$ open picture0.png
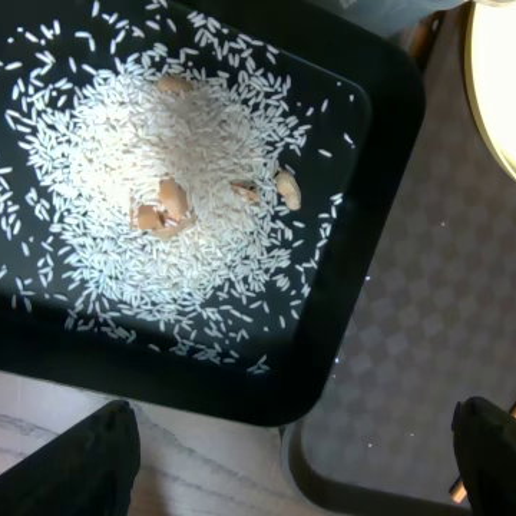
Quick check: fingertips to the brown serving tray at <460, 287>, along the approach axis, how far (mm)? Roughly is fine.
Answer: Roughly 173mm ahead of the tips.
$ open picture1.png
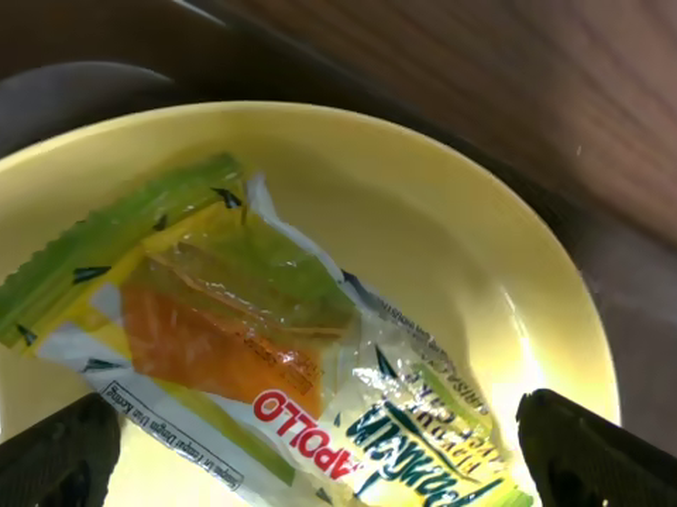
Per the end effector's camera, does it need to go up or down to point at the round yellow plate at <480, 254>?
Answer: Direction: up.
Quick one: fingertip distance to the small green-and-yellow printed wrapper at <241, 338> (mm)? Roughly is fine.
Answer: The small green-and-yellow printed wrapper at <241, 338> is 22mm away.
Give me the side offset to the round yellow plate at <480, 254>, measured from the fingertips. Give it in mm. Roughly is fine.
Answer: Close to 40mm to the right.
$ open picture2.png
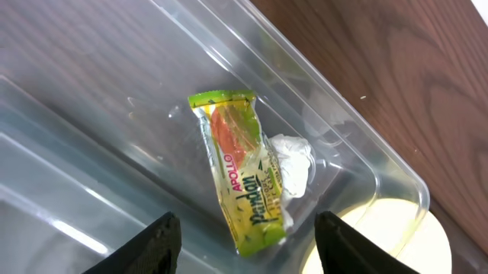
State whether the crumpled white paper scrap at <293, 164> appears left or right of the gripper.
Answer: Going by the photo, right.
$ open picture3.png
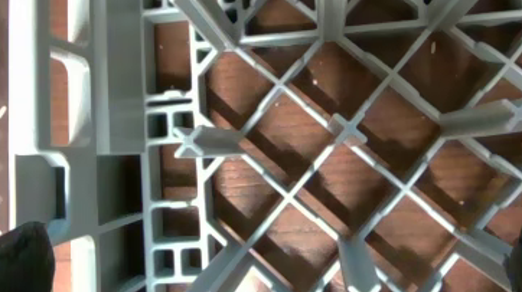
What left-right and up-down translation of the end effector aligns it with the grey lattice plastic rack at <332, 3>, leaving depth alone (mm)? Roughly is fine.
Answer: Go 22mm to the right and 26mm up.
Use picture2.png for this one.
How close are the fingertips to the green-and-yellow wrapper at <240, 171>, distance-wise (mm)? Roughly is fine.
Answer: Distance is 105mm.
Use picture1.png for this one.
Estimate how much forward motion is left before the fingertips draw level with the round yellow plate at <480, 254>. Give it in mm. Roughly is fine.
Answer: About 28mm, forward only.
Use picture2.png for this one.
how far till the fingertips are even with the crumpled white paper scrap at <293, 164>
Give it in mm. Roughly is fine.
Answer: That'd be 108mm.
